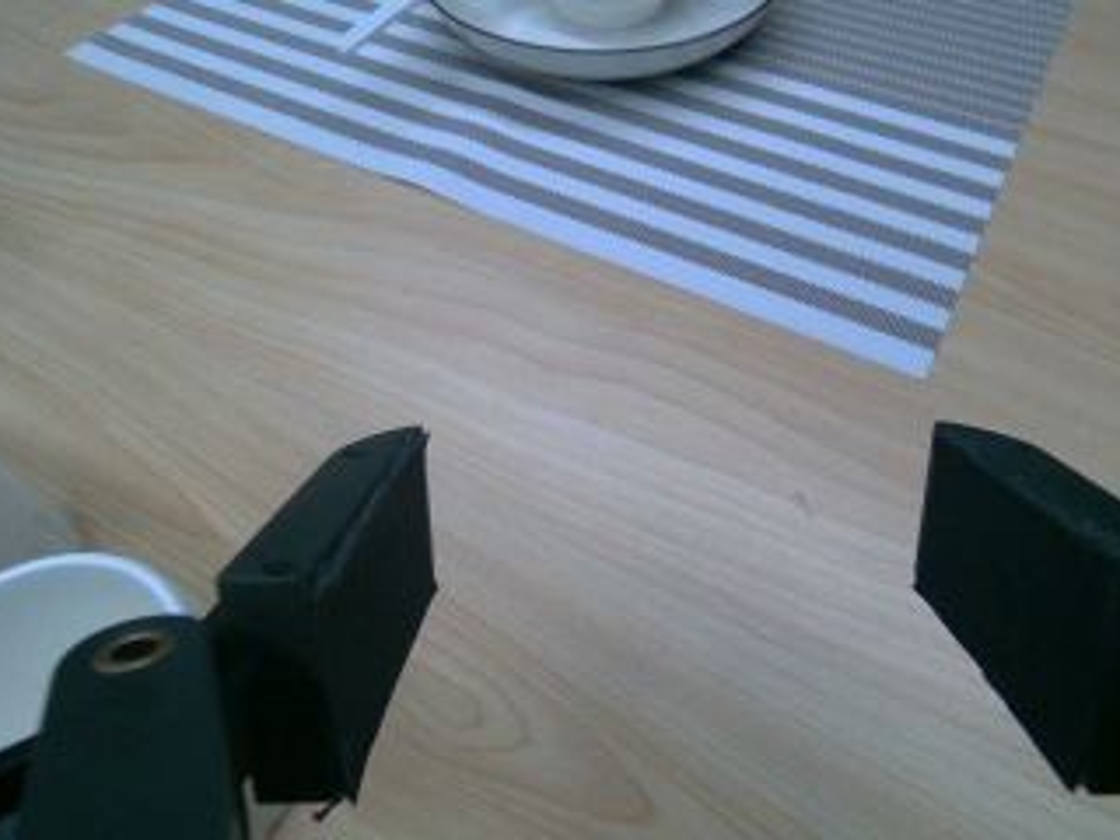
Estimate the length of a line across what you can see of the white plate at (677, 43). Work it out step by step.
Actual span: about 12.5 cm
Edge pixels: (467, 40), (736, 40)
Span in pixels = 736 - 467 = 269 px
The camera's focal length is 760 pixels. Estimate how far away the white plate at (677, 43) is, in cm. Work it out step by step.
Depth = focal length * actual span / span in pixels = 760 * 12.5 / 269 = 35.3 cm
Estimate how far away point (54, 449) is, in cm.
25.5
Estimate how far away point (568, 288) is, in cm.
29.2
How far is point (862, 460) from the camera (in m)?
0.25
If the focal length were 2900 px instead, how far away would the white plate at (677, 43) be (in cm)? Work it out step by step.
Depth = focal length * actual span / span in pixels = 2900 * 12.5 / 269 = 134.8 cm
